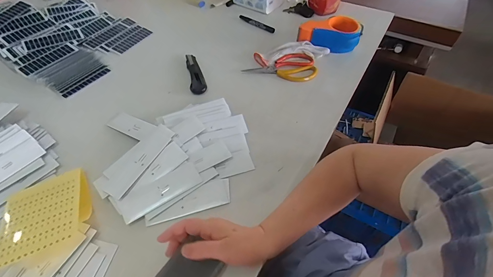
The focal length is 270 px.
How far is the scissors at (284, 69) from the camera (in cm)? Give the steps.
Edges: (241, 70), (318, 70)
Actual span parallel to the image plane ~ 19.2 cm
Span in the image = 318 - 241 = 77 px
Depth = focal length * actual span / span in the image = 270 * 19.2 / 77 = 67.3 cm
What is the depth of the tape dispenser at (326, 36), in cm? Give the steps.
Edges: (301, 24), (358, 43)
Actual span parallel to the image plane ~ 16.0 cm
Span in the image = sqrt((358 - 301)**2 + (43 - 24)**2) = 60 px
Depth = focal length * actual span / span in the image = 270 * 16.0 / 60 = 72.0 cm
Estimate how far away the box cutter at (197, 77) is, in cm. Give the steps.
Edges: (193, 55), (199, 95)
Actual span parallel to the image plane ~ 10.0 cm
Span in the image = sqrt((199 - 193)**2 + (95 - 55)**2) = 40 px
Depth = focal length * actual span / span in the image = 270 * 10.0 / 40 = 67.5 cm
